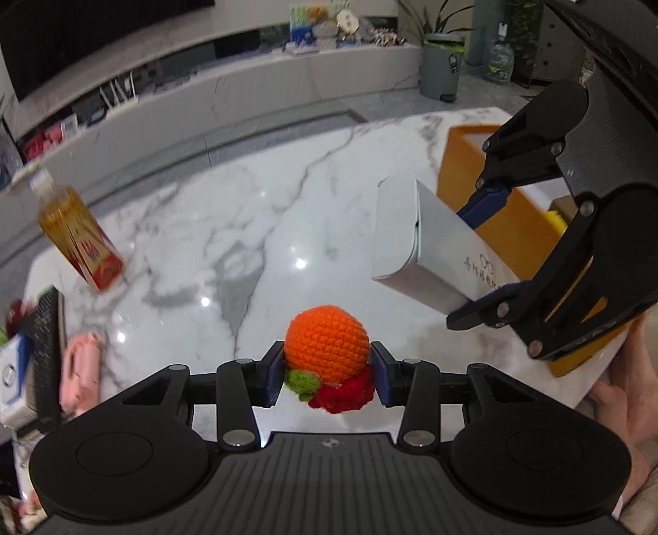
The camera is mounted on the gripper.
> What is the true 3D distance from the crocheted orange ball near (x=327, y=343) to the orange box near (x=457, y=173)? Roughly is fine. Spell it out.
Three hundred three millimetres.
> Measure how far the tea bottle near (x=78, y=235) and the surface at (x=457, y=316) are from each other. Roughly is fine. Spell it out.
Three hundred ninety-five millimetres.
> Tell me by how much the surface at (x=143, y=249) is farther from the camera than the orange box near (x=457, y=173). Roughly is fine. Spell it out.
Fifty-one millimetres.
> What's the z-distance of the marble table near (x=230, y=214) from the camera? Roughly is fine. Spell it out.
Four hundred twelve millimetres.
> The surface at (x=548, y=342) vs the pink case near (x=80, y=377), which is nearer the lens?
The surface at (x=548, y=342).
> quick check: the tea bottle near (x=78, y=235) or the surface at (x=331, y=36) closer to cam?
The tea bottle near (x=78, y=235).
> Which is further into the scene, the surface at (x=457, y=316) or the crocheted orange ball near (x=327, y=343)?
The surface at (x=457, y=316).
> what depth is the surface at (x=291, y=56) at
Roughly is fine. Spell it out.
One thousand three hundred twenty-six millimetres.
